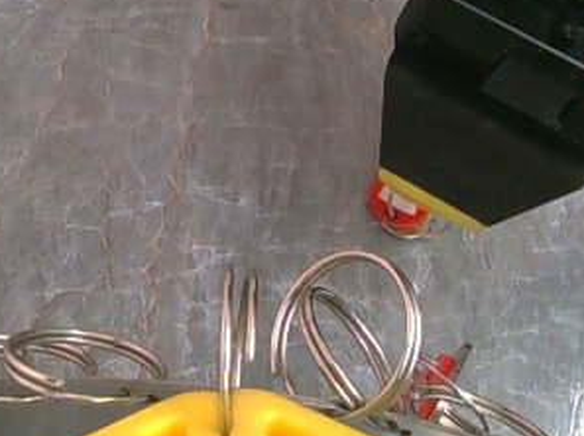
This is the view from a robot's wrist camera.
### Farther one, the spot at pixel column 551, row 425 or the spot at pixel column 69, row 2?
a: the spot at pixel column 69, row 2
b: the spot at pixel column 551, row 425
a

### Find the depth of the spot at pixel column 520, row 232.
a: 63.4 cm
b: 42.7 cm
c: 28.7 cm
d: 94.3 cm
c

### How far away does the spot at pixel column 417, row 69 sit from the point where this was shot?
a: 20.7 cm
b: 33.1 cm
a

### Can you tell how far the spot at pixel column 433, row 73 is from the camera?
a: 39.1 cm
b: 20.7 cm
b

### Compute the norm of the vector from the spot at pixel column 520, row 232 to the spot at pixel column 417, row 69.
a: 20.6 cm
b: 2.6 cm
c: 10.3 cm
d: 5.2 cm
c

